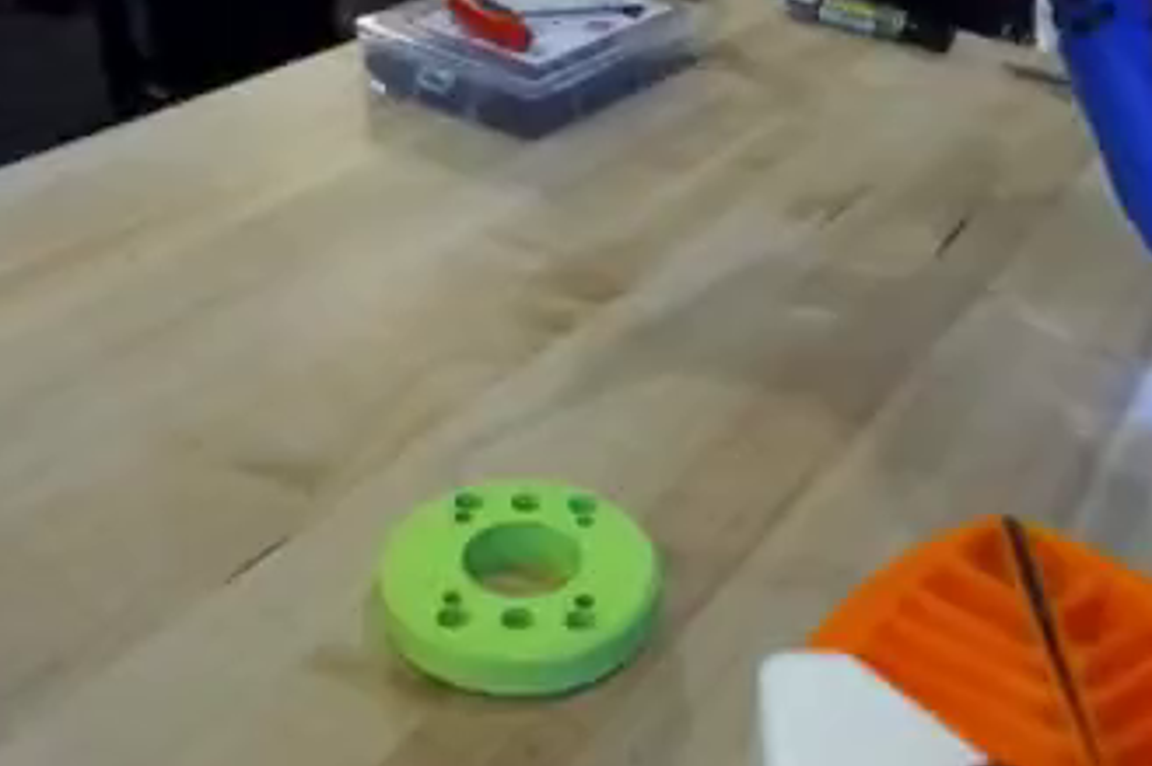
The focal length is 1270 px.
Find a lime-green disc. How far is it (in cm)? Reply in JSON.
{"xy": [516, 557], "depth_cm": 42.9}
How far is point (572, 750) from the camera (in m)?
0.374
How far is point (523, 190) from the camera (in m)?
0.672
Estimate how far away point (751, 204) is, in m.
0.685
